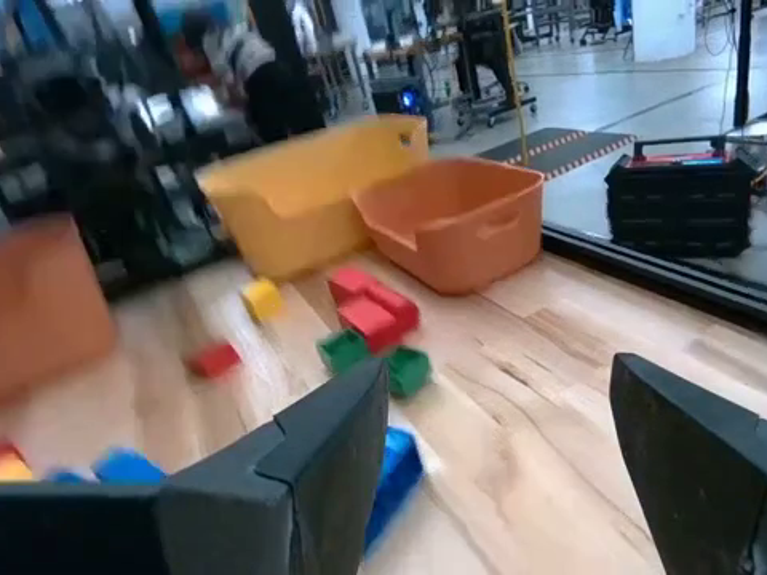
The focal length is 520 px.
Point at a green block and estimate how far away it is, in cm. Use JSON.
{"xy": [342, 348], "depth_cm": 41.0}
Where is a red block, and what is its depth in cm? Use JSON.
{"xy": [214, 360], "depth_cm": 45.2}
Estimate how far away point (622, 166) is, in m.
2.105
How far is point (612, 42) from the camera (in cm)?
539.1
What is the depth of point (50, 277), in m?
0.475
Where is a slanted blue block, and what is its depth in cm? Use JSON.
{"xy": [123, 465], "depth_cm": 31.9}
